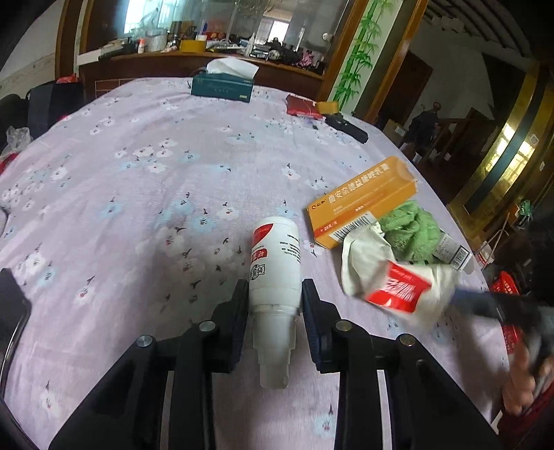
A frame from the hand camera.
Hauling the crumpled white-and-red wrapper over to the red packet located at column 301, row 106, which side of the crumpled white-and-red wrapper is the trailing side, right or left?
=> Right.
If a detector's box slid from the white plastic bottle located at column 275, row 267 onto the crumpled white-and-red wrapper by mistake, did it slide left or right?
=> Right.
